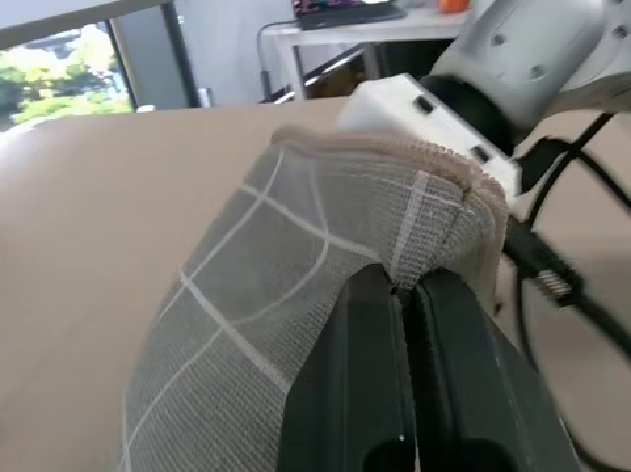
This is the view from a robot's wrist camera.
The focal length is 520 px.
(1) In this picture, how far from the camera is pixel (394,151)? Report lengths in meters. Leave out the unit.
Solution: 0.109
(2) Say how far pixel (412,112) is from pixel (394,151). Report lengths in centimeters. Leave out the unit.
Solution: 5.0
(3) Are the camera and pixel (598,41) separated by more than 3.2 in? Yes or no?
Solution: yes
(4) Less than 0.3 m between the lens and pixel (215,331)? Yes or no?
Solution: yes
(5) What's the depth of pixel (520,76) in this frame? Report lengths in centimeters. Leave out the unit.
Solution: 17.2
